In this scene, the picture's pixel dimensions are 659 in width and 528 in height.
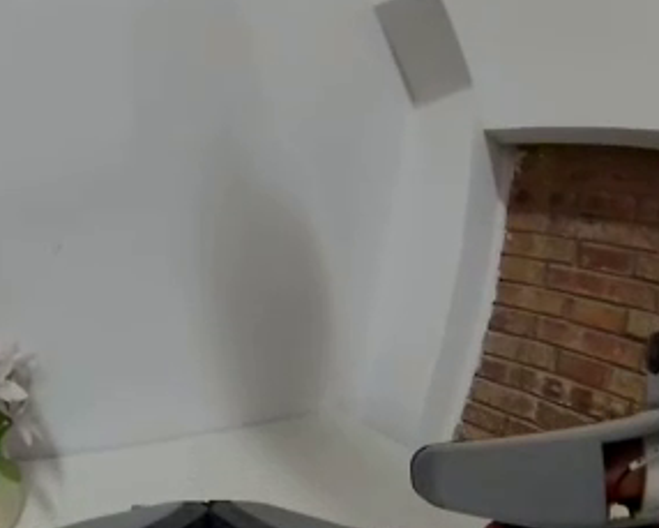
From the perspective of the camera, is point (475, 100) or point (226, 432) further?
point (475, 100)

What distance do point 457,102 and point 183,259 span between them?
698mm

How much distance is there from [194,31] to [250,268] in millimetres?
371

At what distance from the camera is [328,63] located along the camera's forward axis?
2.149 ft

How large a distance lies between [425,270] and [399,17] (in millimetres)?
558

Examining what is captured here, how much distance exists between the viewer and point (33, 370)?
29.8cm

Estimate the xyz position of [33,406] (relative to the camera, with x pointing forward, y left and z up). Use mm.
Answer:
(295, 353, -172)

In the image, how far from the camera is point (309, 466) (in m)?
0.493

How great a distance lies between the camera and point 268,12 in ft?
1.784

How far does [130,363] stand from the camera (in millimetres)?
398

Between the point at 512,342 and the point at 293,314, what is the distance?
565mm

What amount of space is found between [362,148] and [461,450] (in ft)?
2.283

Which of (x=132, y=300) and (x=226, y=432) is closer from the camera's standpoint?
(x=132, y=300)

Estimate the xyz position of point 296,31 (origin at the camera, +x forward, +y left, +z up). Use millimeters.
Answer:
(591, 35, 420)

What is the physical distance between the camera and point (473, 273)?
0.821m

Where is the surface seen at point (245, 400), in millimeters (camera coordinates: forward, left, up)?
(560, 137, -236)

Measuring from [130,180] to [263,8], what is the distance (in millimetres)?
389

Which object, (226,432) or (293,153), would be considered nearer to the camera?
(226,432)

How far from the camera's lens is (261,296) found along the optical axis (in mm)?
567

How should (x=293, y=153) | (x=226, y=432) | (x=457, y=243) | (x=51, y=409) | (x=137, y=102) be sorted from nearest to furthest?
1. (x=51, y=409)
2. (x=137, y=102)
3. (x=226, y=432)
4. (x=293, y=153)
5. (x=457, y=243)

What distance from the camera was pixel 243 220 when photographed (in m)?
0.529

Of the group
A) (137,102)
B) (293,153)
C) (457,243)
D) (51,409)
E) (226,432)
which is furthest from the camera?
(457,243)

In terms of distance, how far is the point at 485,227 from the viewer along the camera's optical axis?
848 millimetres
